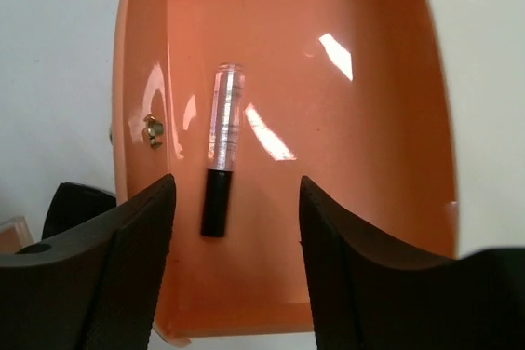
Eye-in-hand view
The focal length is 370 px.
Question: By how much should the gripper move forward to bring its tips level with the orange drawer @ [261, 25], in centimetres? Answer in JSON.
Answer: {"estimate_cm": 10}

Question: Lateral shift needed to align the end effector with the black cap, in centimetres? Answer in JSON. Count left as positive.
Answer: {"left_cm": 1}

Question: How far should I advance the hand so its fingertips are level with the black cap, in centimetres? Answer in JSON.
Answer: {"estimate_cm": 1}

Question: How much left-right adjustment before the fingers are lined up with the orange drawer, in centimetres? Answer in JSON. Positive means left.
Answer: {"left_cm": -1}

